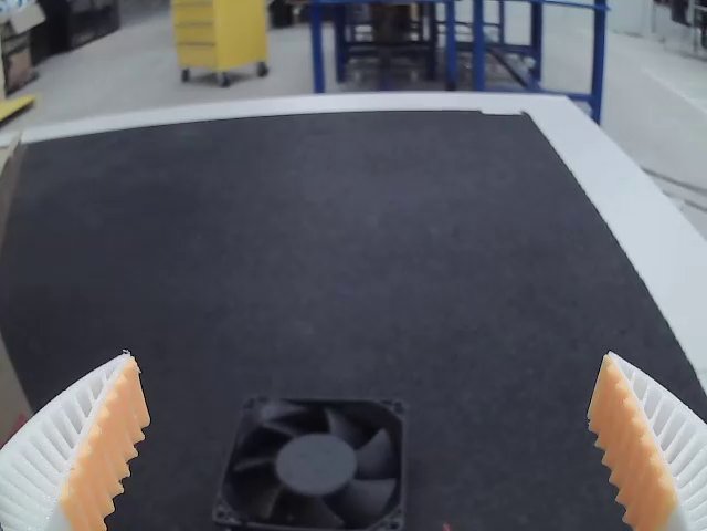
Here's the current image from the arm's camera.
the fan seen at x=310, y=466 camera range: 30cm.
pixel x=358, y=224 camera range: 60cm.
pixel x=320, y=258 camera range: 55cm.
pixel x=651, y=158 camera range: 263cm.
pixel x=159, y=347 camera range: 44cm.
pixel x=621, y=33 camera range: 535cm.
